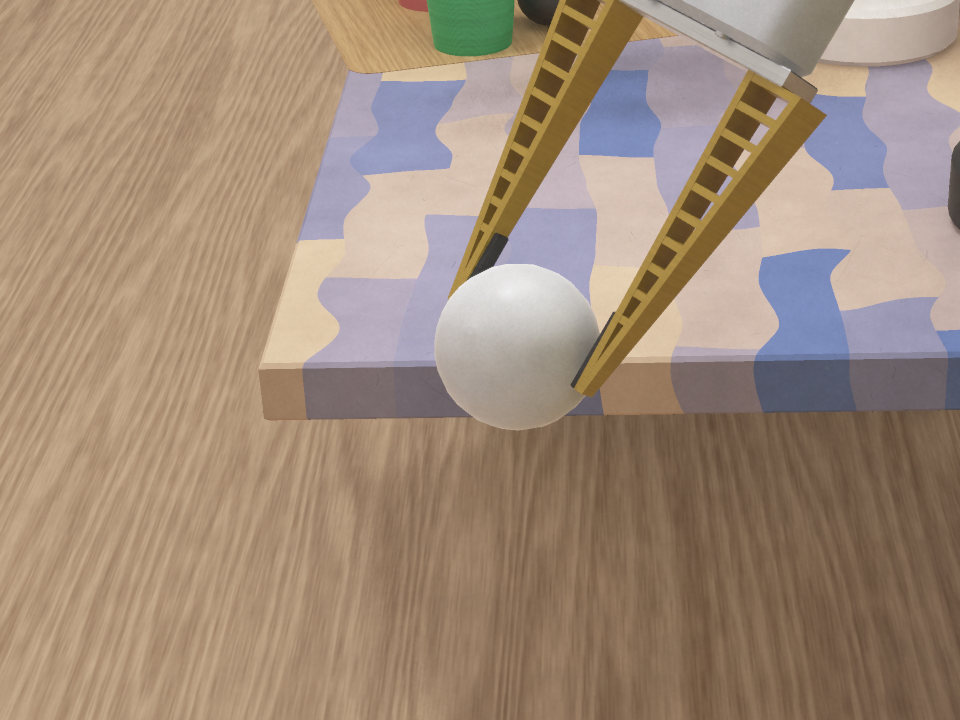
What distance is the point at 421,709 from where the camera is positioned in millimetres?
1710

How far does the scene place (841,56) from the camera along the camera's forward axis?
116.0 cm

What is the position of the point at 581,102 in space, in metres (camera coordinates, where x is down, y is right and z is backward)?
(-0.089, 0.035, -0.672)

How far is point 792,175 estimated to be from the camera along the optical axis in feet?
3.371

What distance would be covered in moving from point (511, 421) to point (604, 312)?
0.255 metres

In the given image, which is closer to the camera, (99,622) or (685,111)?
(685,111)

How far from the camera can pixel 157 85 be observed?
10.254 feet

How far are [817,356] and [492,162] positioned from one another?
271 mm

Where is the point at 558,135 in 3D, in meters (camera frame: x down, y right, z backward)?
(-0.077, 0.027, -0.672)

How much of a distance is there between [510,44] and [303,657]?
0.753 m

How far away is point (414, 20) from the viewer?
1.275m

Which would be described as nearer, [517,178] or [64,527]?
[517,178]

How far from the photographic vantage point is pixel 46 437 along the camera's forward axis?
2.156 metres

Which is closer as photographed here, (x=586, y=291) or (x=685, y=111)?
(x=586, y=291)

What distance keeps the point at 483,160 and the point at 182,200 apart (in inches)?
67.20

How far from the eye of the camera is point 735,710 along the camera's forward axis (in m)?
1.690

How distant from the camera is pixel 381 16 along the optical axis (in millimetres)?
1285
